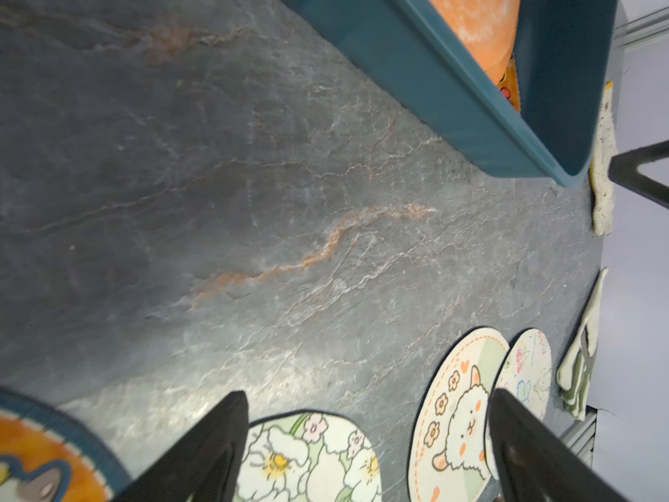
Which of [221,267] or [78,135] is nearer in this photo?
[78,135]

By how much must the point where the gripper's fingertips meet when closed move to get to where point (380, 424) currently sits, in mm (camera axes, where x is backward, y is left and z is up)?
(-112, -26, -71)

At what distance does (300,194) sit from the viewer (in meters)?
0.159

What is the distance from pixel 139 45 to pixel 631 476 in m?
0.900

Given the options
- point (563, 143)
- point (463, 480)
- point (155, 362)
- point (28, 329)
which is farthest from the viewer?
point (463, 480)

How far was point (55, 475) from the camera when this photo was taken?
11.7 centimetres

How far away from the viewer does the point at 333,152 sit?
0.548ft

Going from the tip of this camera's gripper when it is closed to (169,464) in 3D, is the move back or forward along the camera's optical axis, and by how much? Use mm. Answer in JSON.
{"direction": "back", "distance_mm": 27}

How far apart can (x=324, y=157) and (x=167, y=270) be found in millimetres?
96

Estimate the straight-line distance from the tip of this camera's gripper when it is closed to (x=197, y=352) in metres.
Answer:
0.084

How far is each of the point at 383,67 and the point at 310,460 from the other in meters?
0.219

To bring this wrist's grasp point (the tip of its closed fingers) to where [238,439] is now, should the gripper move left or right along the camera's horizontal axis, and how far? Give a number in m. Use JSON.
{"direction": "left", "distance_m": 0.039}

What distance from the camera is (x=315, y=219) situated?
16.5 centimetres

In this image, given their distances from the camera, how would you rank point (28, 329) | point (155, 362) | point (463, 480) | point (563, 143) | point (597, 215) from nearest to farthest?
point (28, 329) < point (155, 362) < point (563, 143) < point (463, 480) < point (597, 215)

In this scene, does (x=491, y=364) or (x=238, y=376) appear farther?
(x=491, y=364)

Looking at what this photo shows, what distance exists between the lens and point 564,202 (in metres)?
0.362

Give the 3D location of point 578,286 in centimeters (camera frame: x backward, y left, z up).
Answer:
(-42.0, -39.5, -5.3)

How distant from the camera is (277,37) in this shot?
145 millimetres

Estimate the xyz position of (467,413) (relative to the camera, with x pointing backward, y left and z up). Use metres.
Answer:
(-0.266, -0.131, -0.148)

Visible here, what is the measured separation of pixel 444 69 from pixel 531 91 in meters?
0.200

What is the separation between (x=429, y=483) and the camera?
24.1 centimetres

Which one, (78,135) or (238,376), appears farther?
(238,376)

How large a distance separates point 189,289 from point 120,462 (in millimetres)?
71

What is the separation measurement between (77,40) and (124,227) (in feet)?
0.209

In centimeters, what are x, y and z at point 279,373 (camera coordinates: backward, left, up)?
(-16.1, 2.9, -6.4)

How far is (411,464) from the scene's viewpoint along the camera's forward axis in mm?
226

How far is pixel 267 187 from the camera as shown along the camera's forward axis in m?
0.149
